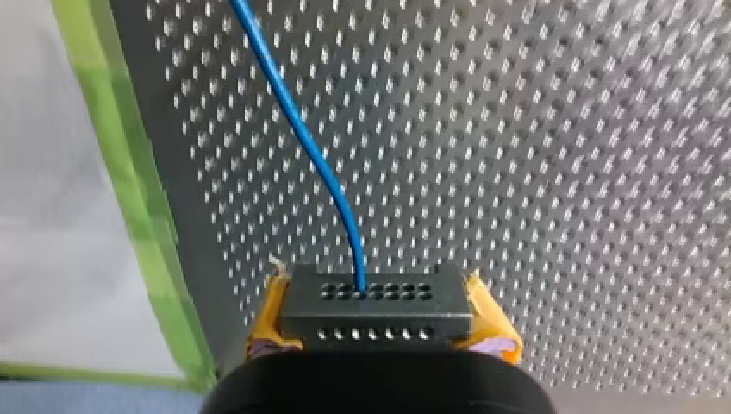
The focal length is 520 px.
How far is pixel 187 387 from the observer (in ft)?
1.907

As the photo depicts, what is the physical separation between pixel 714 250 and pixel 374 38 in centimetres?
28.1

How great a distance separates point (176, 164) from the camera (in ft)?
1.286

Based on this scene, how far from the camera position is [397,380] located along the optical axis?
0.252ft

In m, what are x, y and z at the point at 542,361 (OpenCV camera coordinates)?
(0.155, 0.124, 0.462)

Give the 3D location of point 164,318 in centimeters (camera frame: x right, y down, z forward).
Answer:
(-19.6, 9.3, 50.3)

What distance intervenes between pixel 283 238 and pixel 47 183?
20.2 cm

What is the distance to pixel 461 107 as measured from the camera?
0.337m

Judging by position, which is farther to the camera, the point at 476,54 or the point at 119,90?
the point at 119,90

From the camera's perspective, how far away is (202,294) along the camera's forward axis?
1.555ft

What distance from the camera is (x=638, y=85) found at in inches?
12.22

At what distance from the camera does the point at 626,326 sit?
424mm

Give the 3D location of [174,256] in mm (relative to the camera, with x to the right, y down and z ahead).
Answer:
(-167, 30, 450)

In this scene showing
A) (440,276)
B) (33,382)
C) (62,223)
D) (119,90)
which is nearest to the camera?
(440,276)

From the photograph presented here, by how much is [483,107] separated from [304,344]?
0.255m

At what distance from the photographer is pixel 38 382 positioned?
24.12 inches

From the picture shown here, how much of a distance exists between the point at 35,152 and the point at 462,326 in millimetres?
420

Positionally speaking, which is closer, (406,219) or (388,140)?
(388,140)

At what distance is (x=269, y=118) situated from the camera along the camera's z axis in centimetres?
35.7

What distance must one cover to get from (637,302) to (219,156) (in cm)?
34.0

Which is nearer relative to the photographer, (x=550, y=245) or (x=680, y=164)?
(x=680, y=164)

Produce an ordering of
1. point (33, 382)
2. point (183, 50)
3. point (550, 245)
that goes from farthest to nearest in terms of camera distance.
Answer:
point (33, 382) > point (550, 245) > point (183, 50)
